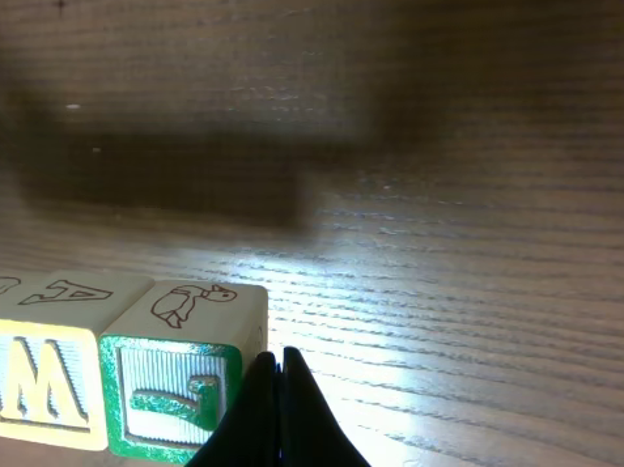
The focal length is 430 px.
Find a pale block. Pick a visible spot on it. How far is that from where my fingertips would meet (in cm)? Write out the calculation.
Where the fingertips would meet: pixel (266, 385), depth ≈ 9.5 cm
Pale block: pixel (182, 343), depth ≈ 8.2 cm
Forward = object depth - fingertip depth = 8.2 - 9.5 = -1.3 cm
Right of the fingertips ≈ -1.6 cm
Down from the fingertips ≈ -1.3 cm
Distance = √(forward² + right² + down²) = √((-1.3)² + (-1.6)² + (-1.3)²) = 2.4 cm
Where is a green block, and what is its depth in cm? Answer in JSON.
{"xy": [170, 380], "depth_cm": 8.4}
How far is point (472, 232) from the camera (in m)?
0.13
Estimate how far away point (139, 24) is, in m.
0.14
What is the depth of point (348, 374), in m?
0.15
